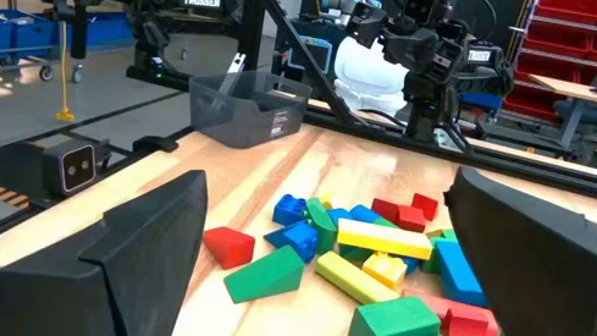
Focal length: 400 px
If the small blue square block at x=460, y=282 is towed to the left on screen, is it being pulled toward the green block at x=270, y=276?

Yes.

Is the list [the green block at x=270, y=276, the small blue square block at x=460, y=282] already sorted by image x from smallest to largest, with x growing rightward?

Yes.

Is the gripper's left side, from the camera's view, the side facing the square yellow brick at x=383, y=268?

No.

